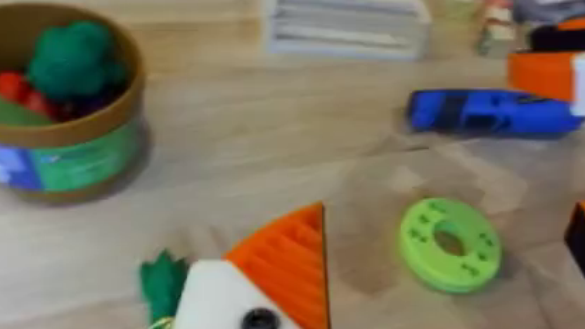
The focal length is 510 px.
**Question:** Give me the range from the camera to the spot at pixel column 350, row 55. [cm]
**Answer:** about 59.9 cm

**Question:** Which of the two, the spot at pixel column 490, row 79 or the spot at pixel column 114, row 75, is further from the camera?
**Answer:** the spot at pixel column 490, row 79

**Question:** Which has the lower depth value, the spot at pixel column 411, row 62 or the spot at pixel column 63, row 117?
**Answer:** the spot at pixel column 63, row 117

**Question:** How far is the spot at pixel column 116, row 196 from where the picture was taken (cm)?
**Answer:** about 42.7 cm

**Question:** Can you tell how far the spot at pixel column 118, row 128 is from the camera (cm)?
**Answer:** about 37.7 cm

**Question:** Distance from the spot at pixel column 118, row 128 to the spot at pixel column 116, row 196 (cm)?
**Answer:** about 7.5 cm

